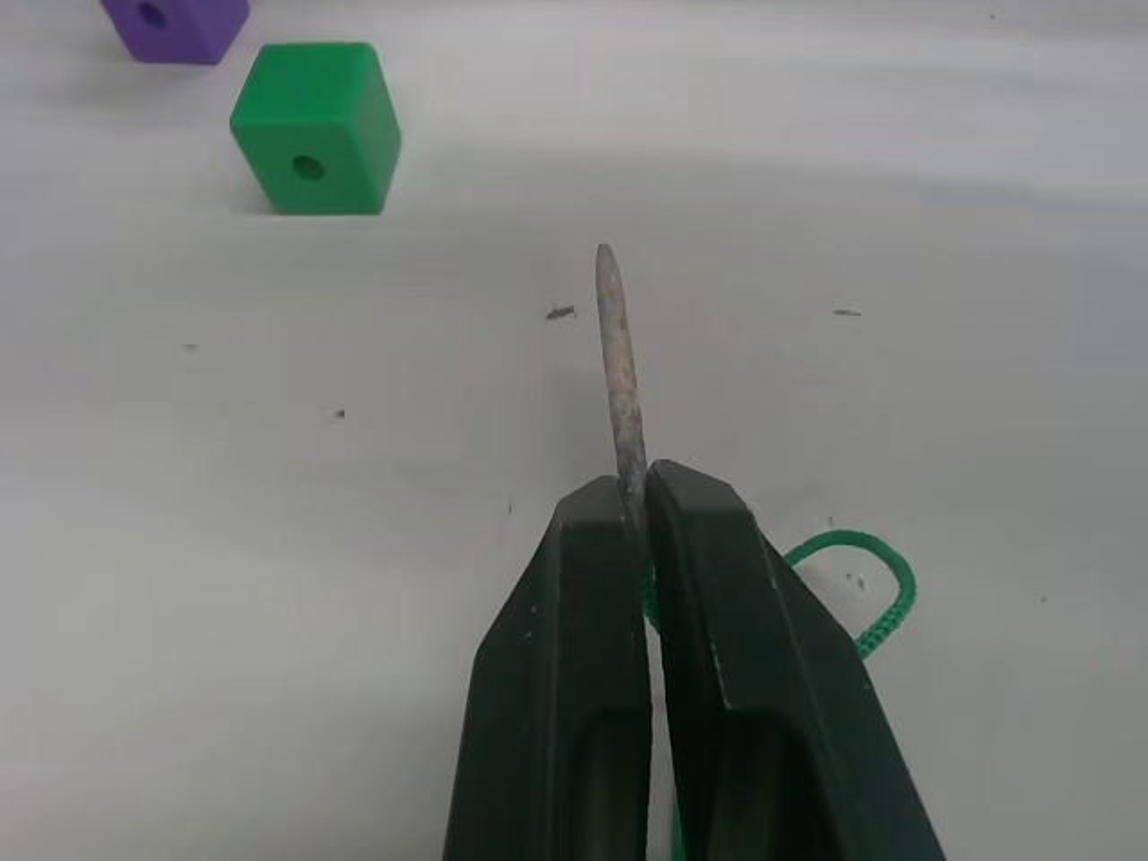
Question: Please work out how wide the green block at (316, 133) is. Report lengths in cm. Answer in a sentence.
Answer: To fit around the green block at (316, 133), the fingers should spread 4.1 centimeters.

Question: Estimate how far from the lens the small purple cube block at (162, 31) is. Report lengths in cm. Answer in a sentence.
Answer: The depth of the small purple cube block at (162, 31) is 20.6 centimeters.

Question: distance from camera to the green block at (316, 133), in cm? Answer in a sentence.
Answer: Relative to the camera, the green block at (316, 133) sits at a depth of 15.7 centimeters.

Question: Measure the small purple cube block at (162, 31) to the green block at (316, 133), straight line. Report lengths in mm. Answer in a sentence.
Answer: The distance of the small purple cube block at (162, 31) from the green block at (316, 133) is about 95 millimeters.

